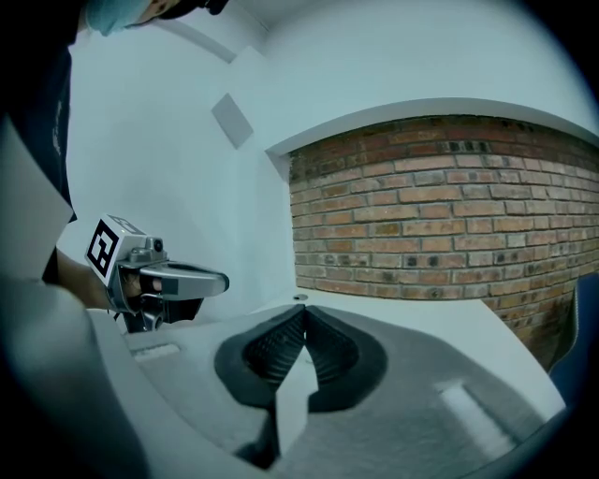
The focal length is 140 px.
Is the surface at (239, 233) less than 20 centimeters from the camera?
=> Nope
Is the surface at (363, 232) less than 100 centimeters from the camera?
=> Yep
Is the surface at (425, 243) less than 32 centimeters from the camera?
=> Nope
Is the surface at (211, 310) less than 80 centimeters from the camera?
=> Yep
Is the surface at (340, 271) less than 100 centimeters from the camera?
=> Yep
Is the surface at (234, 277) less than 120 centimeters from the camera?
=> Yep
